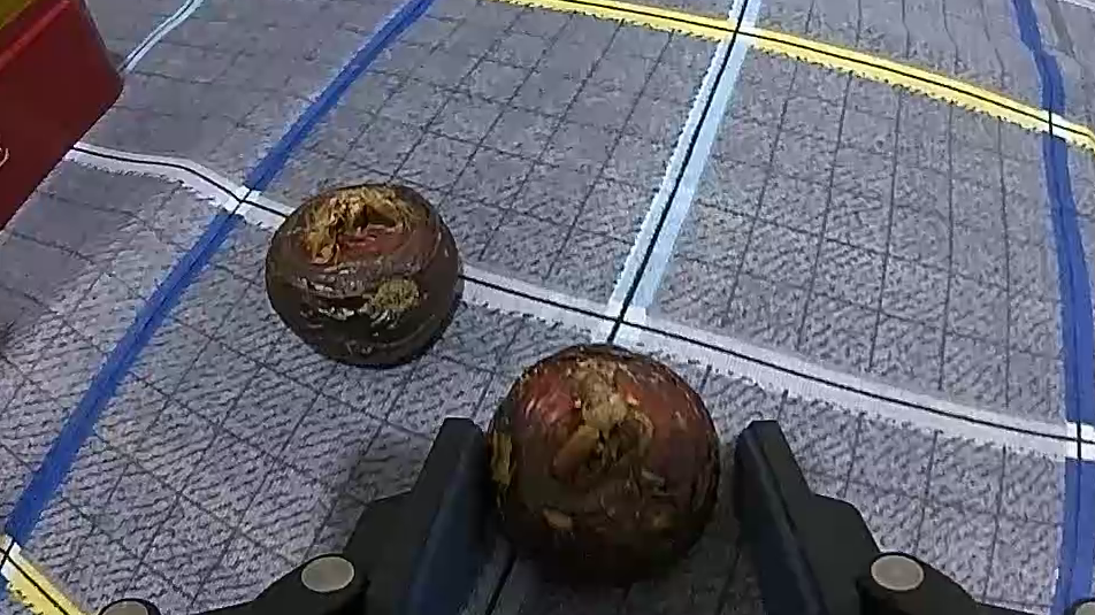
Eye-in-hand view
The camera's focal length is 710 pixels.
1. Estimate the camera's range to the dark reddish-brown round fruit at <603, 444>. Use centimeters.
10.3
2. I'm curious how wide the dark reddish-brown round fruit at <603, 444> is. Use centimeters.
3.6
